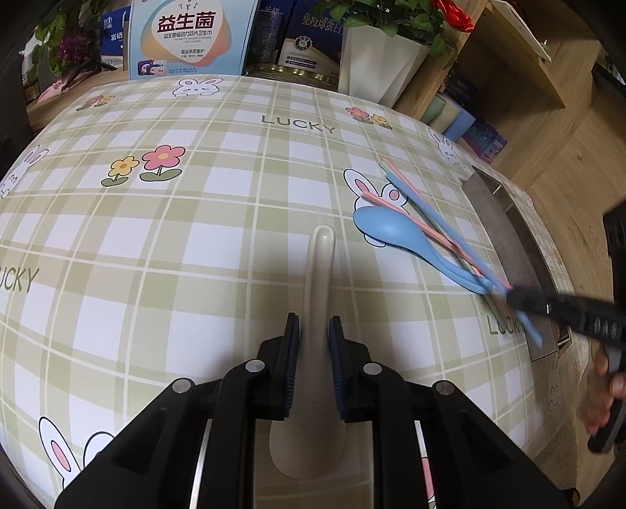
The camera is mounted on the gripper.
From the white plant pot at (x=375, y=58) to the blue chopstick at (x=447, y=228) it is 33.6 cm.
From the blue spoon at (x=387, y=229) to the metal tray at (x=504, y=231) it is 19.4 cm.
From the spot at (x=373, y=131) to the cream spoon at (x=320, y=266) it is 26.3 cm.
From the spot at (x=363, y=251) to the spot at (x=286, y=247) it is 5.7 cm.
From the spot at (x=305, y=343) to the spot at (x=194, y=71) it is 53.5 cm.
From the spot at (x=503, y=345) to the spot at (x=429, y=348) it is 11.0 cm.
